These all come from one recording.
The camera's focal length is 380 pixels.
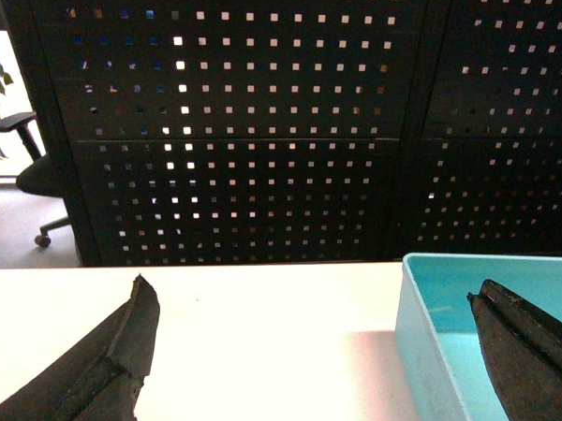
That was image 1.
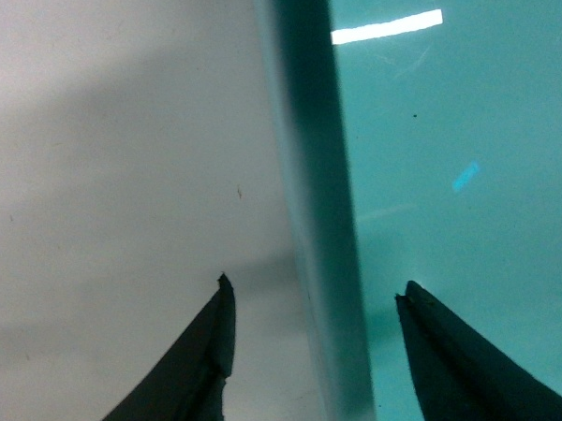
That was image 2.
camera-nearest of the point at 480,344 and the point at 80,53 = The point at 480,344.
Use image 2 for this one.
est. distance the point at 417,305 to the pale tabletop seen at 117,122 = 9 centimeters.
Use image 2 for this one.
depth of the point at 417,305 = 9 centimeters.
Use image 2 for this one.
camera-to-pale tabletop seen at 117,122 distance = 11 centimeters.
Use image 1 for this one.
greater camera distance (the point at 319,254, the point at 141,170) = The point at 319,254.
